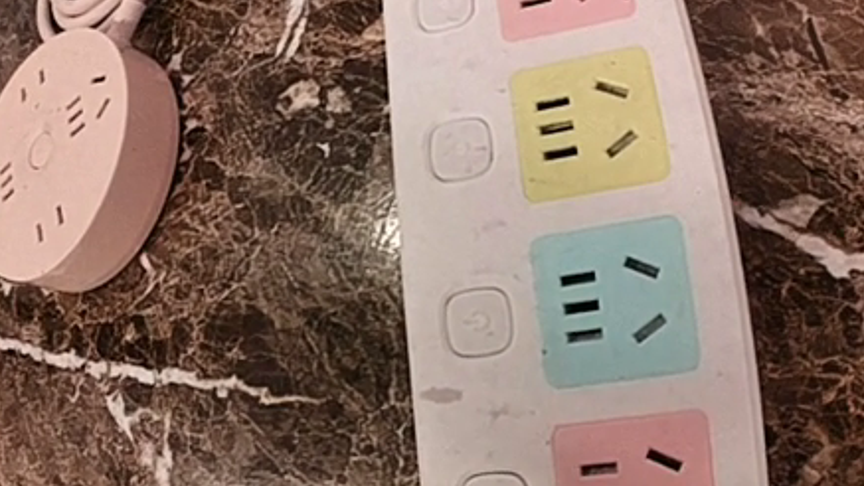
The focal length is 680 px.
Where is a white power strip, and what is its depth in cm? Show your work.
Location: (584, 368)
Opposite edges: (404, 282), (736, 254)
Size in pixels = √((736 - 404)² + (282 - 254)²) = 333 px
Real size ≈ 7.6 cm
Depth = focal length · real size / size in pixels = 680 · 7.6 / 333 = 15.5 cm
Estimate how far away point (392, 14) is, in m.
0.17
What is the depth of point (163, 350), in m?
0.22
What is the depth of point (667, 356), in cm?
13.8
